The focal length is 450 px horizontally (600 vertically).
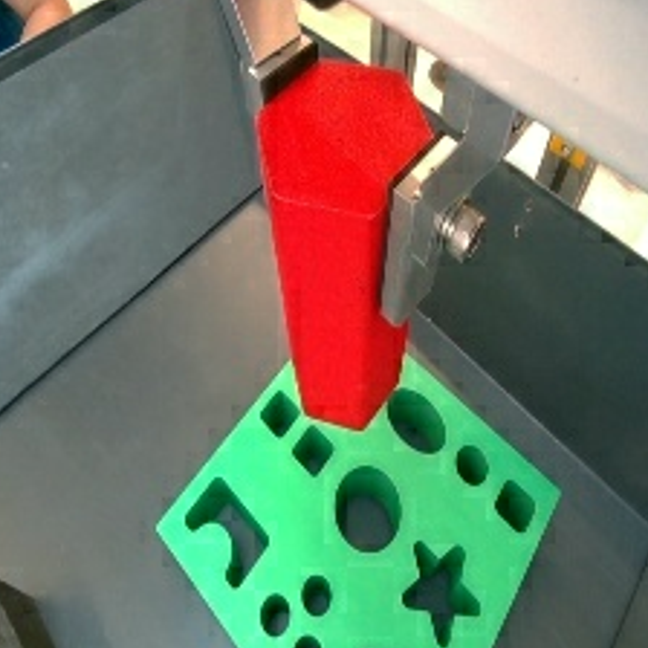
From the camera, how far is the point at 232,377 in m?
0.466

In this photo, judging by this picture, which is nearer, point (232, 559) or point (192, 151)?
point (232, 559)

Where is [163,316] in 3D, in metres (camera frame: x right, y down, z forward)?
(-0.179, -0.006, 0.501)

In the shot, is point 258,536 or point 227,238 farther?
point 227,238

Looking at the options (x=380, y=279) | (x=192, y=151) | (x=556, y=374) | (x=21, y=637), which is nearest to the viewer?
(x=380, y=279)

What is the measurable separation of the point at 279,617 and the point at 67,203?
363mm

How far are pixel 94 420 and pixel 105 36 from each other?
283mm

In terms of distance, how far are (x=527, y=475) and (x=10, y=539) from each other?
450mm

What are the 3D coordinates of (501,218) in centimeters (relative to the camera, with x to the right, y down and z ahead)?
(15.1, -6.7, 38.6)

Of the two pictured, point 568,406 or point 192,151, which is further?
point 192,151

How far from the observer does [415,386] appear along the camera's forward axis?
40.4 cm

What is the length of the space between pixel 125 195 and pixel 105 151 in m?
0.039

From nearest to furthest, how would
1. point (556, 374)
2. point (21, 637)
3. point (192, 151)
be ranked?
point (21, 637)
point (556, 374)
point (192, 151)

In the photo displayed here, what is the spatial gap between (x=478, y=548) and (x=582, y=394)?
0.487 feet

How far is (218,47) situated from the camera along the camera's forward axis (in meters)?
0.517

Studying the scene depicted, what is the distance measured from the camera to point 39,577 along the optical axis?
1.238 ft

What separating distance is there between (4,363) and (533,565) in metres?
0.519

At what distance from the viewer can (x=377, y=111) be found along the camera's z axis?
4.88 inches

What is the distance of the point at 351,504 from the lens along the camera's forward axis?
0.403m

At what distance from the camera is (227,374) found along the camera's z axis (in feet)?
1.535

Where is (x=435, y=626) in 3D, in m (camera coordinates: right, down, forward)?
(0.090, 0.183, 0.360)

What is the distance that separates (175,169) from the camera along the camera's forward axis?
1.692ft

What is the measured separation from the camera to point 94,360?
475 millimetres
